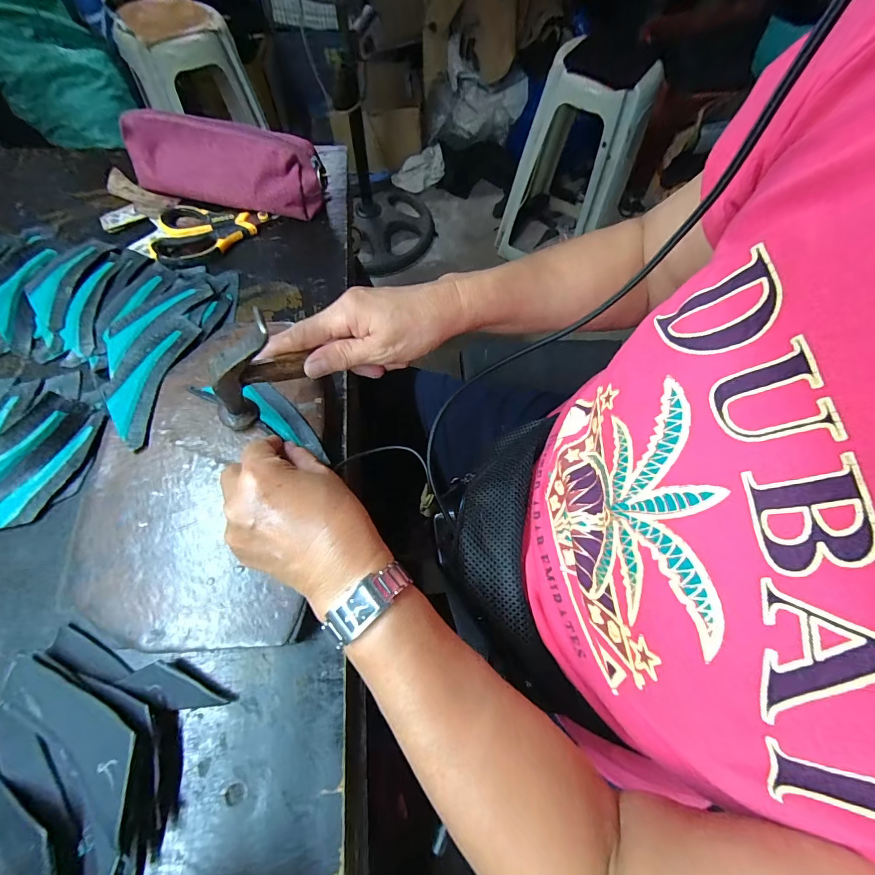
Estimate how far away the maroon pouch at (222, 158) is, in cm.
44.0
